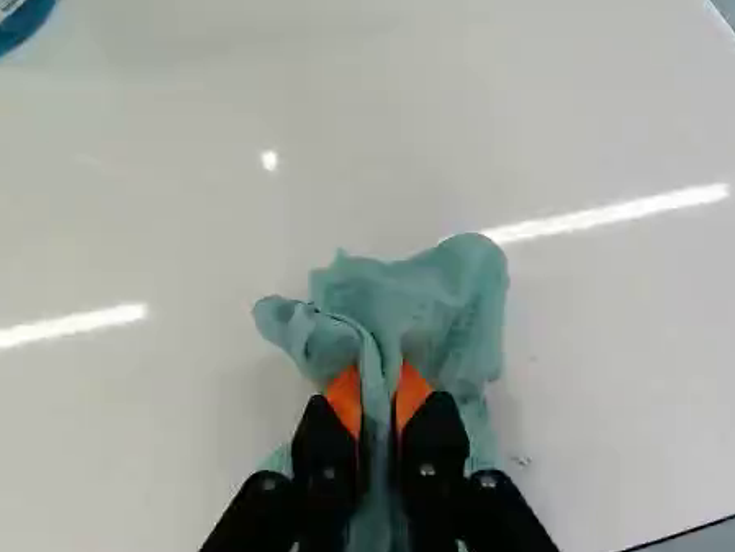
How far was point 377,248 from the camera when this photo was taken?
0.919ft

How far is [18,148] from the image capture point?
32.0cm

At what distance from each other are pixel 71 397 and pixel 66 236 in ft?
0.386

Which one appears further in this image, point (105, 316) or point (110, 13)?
point (110, 13)

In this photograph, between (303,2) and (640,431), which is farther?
(303,2)

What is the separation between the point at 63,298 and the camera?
26.8 cm

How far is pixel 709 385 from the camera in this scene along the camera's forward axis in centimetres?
23.5

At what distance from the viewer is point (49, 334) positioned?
10.14 inches

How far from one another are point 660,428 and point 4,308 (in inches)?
17.03

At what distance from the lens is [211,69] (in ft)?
1.150

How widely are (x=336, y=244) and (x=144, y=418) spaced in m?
0.165

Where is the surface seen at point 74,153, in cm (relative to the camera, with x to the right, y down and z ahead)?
(-22.9, -9.5, 31.8)

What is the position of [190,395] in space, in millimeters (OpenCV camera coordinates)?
(-111, 75, 241)

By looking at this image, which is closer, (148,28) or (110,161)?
(110,161)

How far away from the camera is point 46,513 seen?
212 mm

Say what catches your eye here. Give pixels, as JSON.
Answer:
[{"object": "green towel", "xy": [444, 302]}]

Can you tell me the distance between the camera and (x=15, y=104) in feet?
1.113

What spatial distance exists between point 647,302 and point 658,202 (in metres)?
0.082
